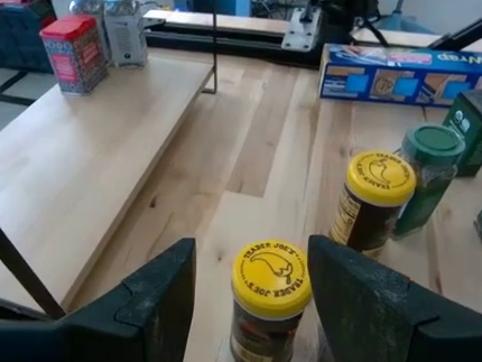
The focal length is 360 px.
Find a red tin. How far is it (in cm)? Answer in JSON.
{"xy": [71, 52], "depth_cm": 43.3}
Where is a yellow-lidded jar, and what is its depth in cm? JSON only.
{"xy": [269, 286], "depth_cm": 20.4}
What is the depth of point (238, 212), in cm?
39.1
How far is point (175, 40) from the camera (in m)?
0.675
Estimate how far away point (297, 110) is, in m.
0.528
